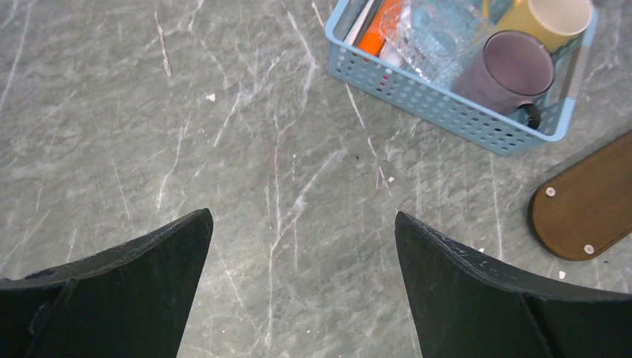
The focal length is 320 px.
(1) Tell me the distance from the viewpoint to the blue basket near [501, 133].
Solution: 38.4 cm
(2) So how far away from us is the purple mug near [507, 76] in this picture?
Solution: 37.4 cm
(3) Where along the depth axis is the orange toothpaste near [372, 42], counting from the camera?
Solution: 42.7 cm
